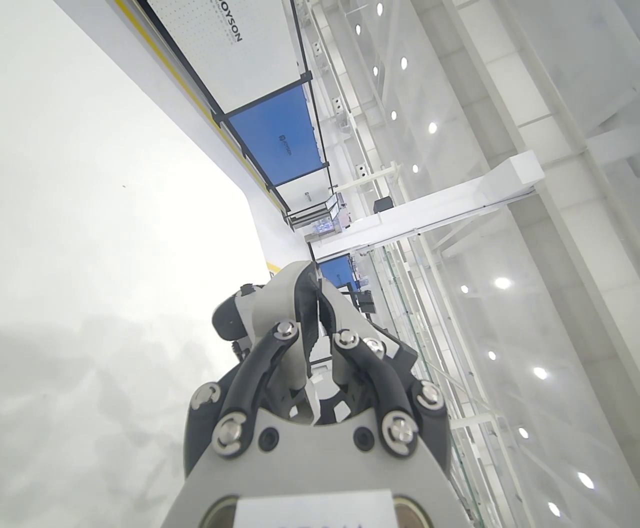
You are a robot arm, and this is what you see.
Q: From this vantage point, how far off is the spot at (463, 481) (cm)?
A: 449.8
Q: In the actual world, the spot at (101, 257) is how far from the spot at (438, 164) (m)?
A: 4.714
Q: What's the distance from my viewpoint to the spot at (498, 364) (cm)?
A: 380.8
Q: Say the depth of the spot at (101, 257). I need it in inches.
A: 9.0
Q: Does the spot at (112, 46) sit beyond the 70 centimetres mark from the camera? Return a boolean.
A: true
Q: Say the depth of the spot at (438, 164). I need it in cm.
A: 384.5
